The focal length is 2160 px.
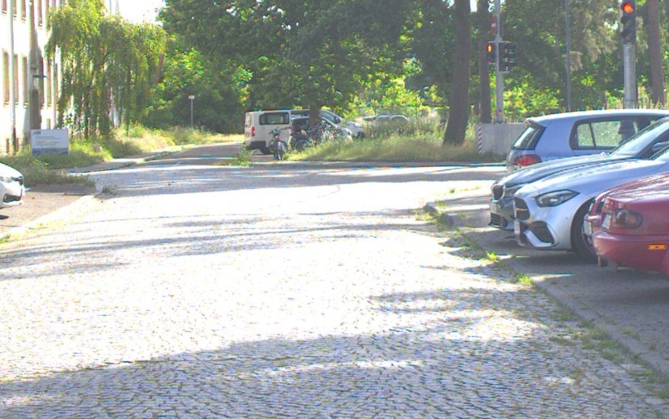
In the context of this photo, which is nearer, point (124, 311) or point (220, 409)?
point (220, 409)

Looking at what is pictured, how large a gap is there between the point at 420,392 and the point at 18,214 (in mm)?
23640

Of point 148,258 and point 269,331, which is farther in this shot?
point 148,258

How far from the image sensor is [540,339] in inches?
585

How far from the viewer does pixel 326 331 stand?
15.1 metres

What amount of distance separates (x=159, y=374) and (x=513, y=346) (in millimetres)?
2849

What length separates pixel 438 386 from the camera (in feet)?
39.5

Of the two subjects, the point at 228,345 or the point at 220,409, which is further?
the point at 228,345

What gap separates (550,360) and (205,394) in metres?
2.97

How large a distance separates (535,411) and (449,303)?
6.20 m

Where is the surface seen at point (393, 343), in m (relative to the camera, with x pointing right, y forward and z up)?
(0.39, 14.50, -0.89)

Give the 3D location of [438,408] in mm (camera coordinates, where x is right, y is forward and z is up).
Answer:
(539, 11222, -1023)

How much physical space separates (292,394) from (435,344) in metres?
2.96

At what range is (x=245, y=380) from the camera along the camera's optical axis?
12.3 metres

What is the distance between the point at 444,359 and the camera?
13.6 metres

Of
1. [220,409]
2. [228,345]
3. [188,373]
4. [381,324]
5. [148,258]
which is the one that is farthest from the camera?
[148,258]

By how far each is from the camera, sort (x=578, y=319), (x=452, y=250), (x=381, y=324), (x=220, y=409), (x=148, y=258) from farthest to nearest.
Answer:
(x=452, y=250) > (x=148, y=258) > (x=578, y=319) > (x=381, y=324) > (x=220, y=409)

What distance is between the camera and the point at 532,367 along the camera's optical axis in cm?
1327

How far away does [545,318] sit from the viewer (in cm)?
1659

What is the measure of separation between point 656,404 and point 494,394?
875 mm

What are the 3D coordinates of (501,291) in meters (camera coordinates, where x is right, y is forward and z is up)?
(1.46, 18.86, -0.71)

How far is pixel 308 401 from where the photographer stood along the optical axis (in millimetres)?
11380

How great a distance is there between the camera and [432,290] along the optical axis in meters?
18.6
